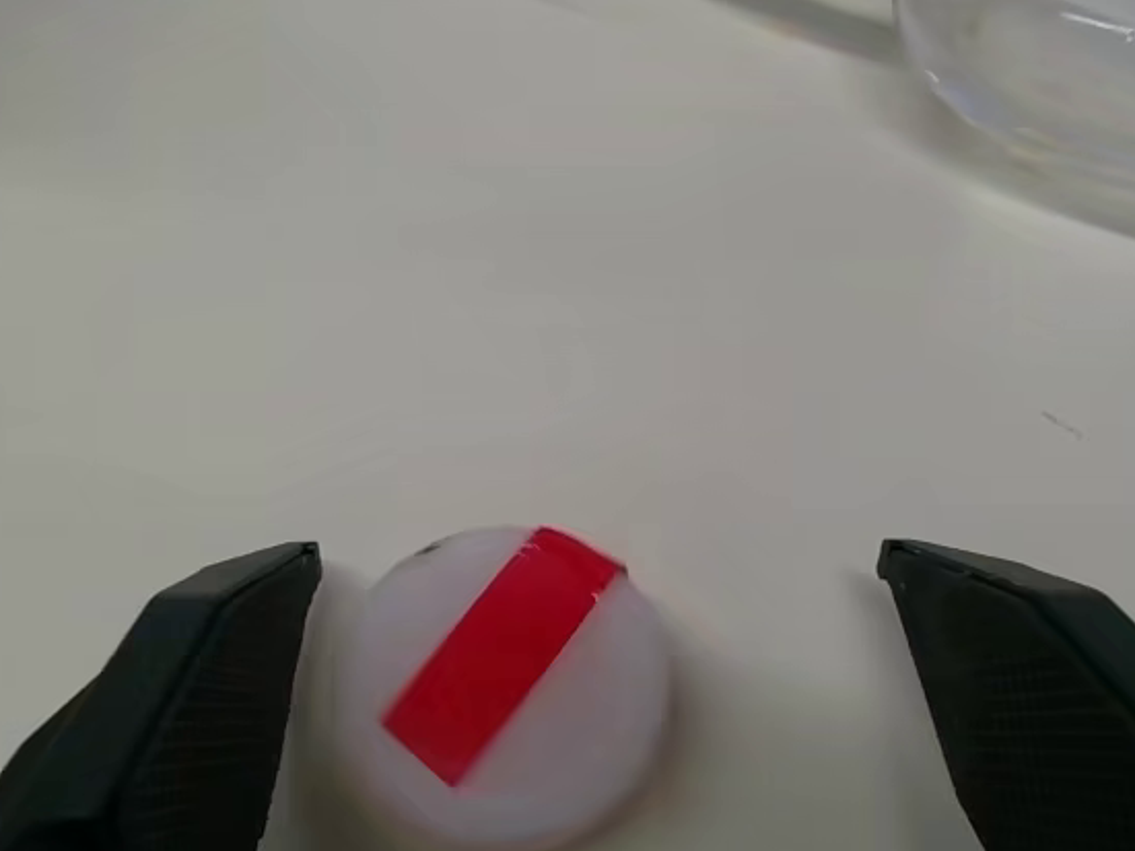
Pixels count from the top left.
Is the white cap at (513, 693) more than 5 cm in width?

No.

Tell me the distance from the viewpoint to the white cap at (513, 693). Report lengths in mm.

Estimated at 83 mm.

